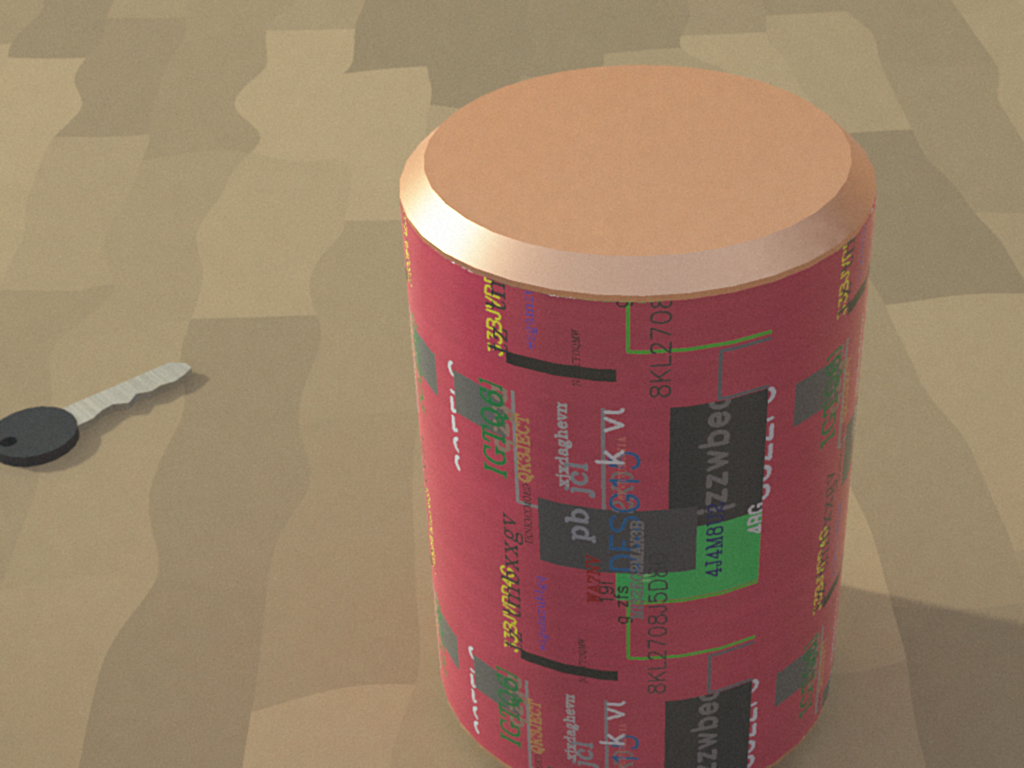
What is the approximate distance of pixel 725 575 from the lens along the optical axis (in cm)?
26.2

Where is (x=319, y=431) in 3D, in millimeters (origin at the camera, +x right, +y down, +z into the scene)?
(-45, 11, 391)

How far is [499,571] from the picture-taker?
0.27 metres

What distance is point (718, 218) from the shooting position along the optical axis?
9.47 inches

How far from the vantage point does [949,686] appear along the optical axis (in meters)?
0.31

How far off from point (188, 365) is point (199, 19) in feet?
0.78

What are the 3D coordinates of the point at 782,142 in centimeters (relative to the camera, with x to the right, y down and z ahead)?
(4.2, -3.8, 26.0)

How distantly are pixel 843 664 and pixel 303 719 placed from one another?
0.10 metres

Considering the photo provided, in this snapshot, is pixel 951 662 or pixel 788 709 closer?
pixel 788 709

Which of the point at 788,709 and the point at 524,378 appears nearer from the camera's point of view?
the point at 524,378

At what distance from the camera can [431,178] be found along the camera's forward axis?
0.26m

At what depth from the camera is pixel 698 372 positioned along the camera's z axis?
0.24m

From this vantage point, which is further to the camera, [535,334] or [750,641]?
[750,641]

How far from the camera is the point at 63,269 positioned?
1.508ft

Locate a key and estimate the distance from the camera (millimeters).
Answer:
(63, 426), 392 millimeters

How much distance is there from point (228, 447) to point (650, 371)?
17.2cm

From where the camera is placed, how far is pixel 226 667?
12.85 inches

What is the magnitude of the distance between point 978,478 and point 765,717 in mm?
107
